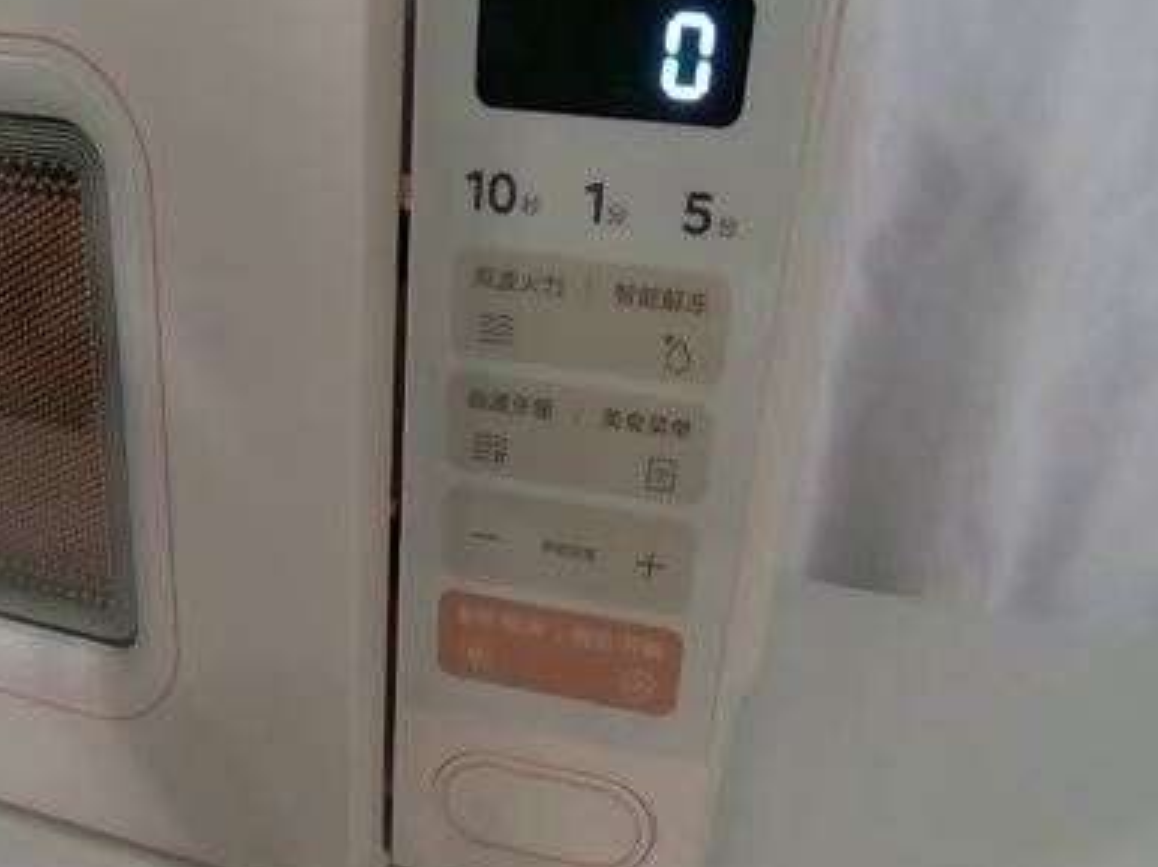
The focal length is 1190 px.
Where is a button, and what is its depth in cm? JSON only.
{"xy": [523, 808], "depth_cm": 30.2}
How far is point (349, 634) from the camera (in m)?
0.284
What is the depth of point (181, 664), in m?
0.304
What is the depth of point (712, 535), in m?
0.258
